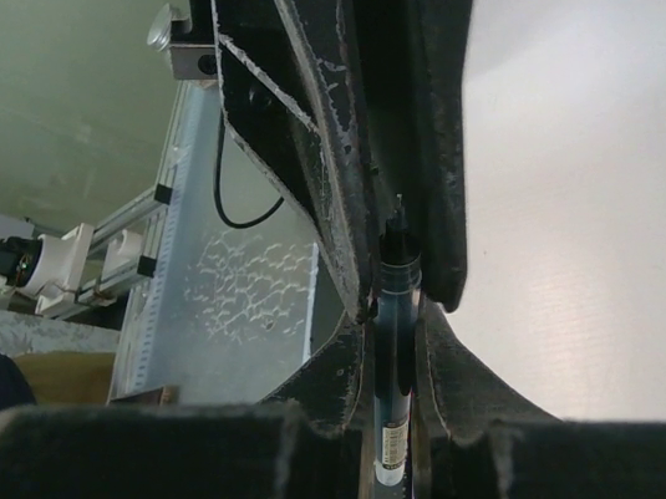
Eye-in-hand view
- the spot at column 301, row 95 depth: 124 millimetres.
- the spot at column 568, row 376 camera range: 314 millimetres.
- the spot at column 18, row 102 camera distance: 1704 millimetres.
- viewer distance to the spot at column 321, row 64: 96 millimetres.
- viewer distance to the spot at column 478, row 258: 395 millimetres.
